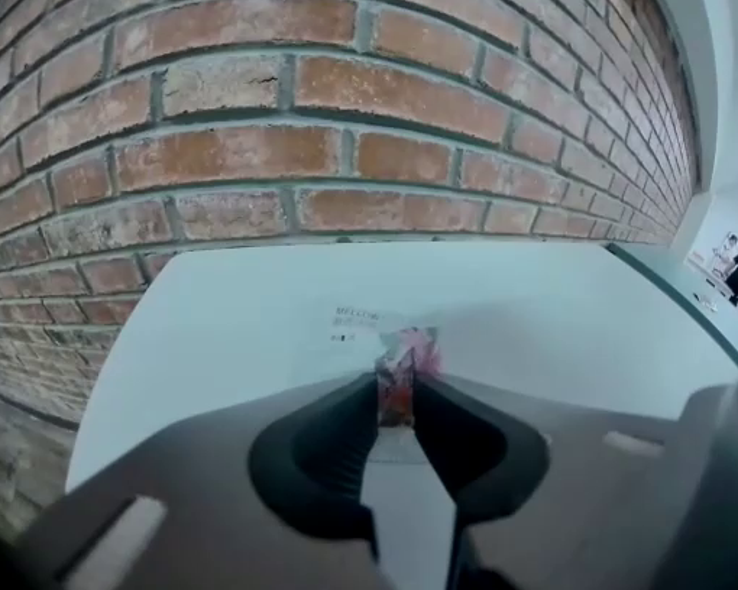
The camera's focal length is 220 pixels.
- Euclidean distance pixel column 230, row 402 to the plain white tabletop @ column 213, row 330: 4.6 centimetres
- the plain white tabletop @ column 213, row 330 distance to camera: 12.7 centimetres
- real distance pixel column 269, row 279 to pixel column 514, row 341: 19.2 centimetres
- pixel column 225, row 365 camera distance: 11.1 centimetres
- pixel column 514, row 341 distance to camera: 13.6 centimetres
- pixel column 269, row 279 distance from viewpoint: 17.0 centimetres
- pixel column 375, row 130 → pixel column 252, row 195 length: 12.5 centimetres
